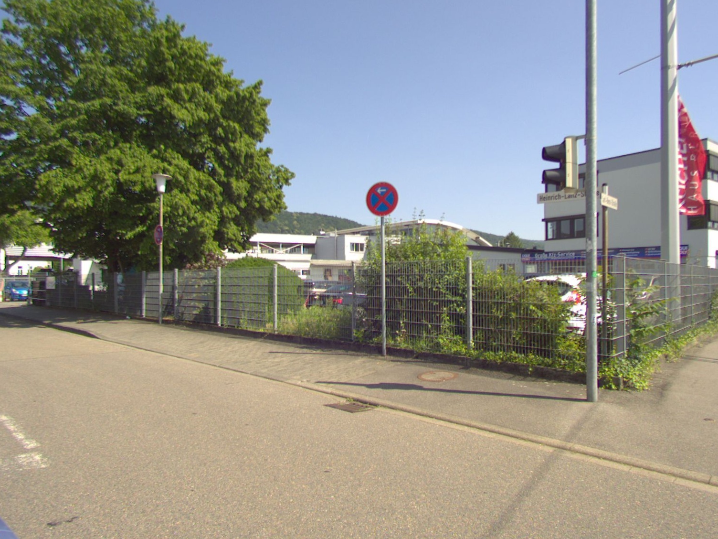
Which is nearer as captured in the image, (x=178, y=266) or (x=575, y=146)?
(x=575, y=146)

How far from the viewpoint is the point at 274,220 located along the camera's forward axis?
23770mm

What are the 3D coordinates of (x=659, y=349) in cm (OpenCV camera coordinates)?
(433, 111, 687)

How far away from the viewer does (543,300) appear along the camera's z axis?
752 centimetres

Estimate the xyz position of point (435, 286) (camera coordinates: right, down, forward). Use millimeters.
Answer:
(1319, 296, 8208)

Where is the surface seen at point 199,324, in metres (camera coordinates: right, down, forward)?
(-4.73, 1.57, 14.08)

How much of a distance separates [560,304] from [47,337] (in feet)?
43.3

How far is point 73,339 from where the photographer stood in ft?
42.4

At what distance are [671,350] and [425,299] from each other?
3.96 metres

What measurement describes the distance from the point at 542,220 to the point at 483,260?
39.1 metres

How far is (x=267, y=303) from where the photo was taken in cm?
1240

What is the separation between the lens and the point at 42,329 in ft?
50.9

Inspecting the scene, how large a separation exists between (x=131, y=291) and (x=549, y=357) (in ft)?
57.4

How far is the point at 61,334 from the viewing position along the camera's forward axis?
46.2 feet

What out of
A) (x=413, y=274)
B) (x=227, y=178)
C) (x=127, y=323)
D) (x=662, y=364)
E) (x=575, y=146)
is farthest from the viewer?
(x=227, y=178)

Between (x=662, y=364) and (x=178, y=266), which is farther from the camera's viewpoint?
(x=178, y=266)

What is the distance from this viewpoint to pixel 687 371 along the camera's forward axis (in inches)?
267

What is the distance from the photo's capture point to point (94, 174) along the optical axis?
14510 mm

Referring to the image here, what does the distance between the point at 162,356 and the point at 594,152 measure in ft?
28.0

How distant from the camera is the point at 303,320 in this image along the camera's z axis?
10.2m

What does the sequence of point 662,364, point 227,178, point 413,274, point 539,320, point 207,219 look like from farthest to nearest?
point 227,178
point 207,219
point 413,274
point 539,320
point 662,364

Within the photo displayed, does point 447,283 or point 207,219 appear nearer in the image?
point 447,283

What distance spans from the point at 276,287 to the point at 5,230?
1847 inches
